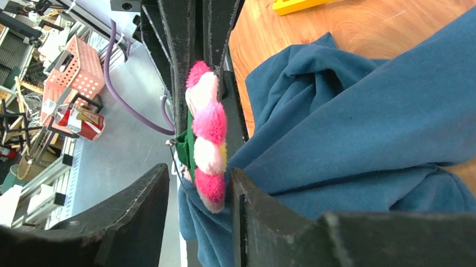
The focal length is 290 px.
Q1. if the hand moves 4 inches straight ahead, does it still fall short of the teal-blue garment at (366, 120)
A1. no

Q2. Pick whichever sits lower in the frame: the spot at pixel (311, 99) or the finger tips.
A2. the finger tips

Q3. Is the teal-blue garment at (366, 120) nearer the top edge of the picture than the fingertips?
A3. yes

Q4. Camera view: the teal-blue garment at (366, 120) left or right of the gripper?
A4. right

